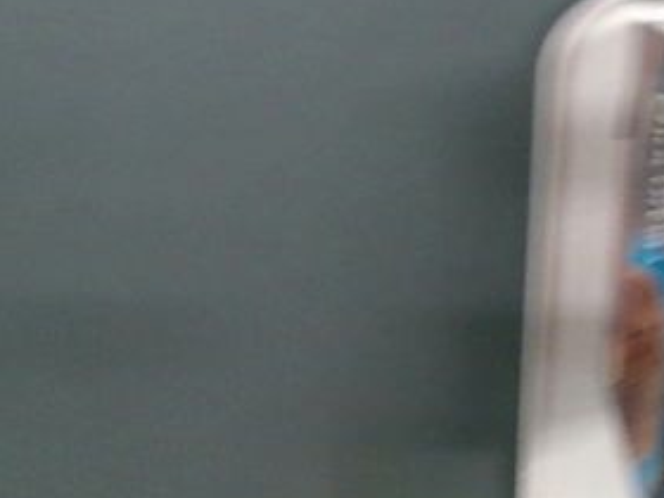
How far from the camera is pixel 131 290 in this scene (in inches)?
14.31

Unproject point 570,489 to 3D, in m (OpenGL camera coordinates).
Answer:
(0.095, -0.095, -0.359)

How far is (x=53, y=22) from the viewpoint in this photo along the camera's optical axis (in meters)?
0.330

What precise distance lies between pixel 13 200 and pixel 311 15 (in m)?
0.135

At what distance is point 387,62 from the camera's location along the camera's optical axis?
31.8 cm

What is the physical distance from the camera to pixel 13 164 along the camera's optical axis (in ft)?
1.158

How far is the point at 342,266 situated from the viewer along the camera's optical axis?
1.142ft

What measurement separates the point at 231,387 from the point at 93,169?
10.0cm

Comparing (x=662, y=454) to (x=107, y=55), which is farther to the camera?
(x=107, y=55)

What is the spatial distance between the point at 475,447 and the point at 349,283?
0.084 m

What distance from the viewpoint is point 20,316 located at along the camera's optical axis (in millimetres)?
374

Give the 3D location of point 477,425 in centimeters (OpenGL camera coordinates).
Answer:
(5.8, -7.0, -36.1)

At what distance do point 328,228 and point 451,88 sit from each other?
6.9cm

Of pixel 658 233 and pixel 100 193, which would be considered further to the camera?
pixel 100 193

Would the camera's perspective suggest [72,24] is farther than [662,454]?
Yes

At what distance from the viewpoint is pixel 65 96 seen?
0.340m

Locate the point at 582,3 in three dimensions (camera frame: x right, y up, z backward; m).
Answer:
(0.084, 0.082, -0.299)

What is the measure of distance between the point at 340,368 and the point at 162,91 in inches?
4.89

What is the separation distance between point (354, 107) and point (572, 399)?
13.8 centimetres

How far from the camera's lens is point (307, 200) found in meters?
0.341

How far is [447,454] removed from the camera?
1.203 feet
